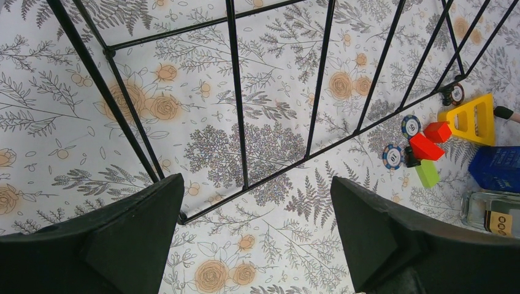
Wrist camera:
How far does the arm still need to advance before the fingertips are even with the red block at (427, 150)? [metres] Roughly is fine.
Around 0.18 m.
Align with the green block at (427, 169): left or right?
Right.
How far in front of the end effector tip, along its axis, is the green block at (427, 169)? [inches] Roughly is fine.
Around 6 in.
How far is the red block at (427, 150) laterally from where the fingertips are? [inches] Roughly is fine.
Right 10 in.
